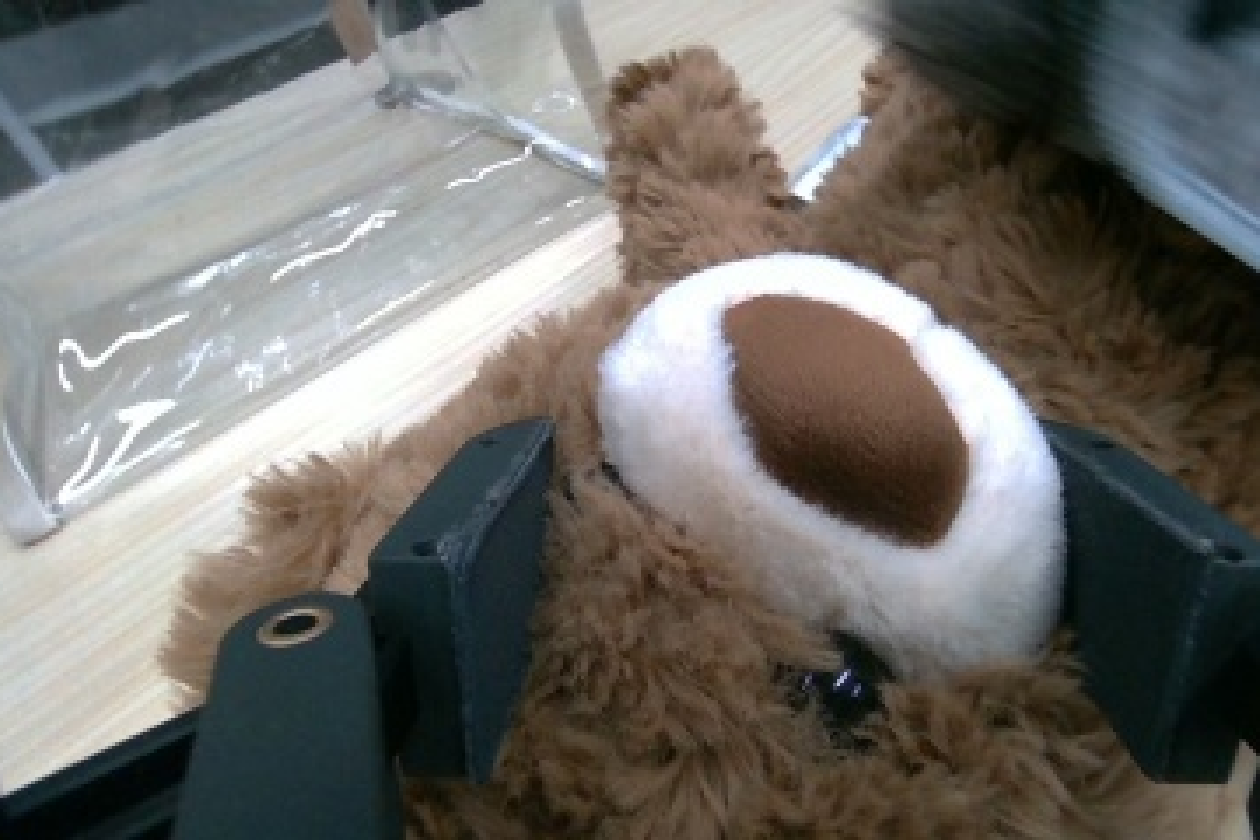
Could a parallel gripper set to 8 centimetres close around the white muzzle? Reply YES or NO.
YES

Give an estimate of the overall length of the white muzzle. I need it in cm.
Roughly 6.4 centimetres at its longest.

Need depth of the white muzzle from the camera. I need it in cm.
The camera is 8.6 centimetres from the white muzzle.

